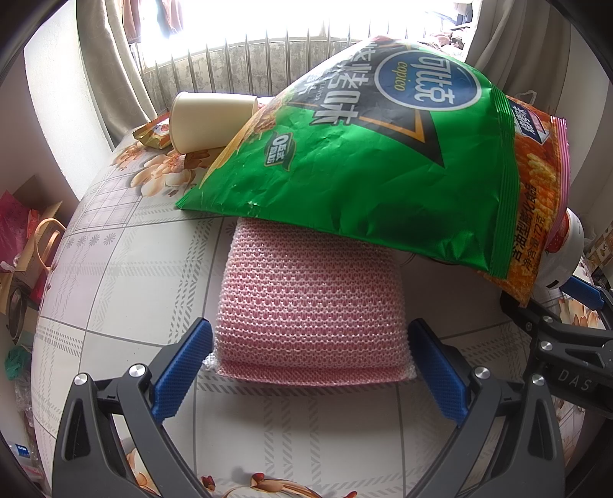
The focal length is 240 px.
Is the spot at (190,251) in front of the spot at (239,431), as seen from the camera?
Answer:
No.
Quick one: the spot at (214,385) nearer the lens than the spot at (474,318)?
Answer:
Yes.
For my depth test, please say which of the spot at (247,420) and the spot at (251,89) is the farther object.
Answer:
the spot at (251,89)
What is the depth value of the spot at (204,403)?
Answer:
It's roughly 3.6 in from the lens.
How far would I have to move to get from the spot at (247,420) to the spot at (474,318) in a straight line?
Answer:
~5.8 in
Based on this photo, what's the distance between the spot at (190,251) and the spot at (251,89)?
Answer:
My estimate is 77.0 in.
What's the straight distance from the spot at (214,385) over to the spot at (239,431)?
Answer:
Best guess: 1.0 in.
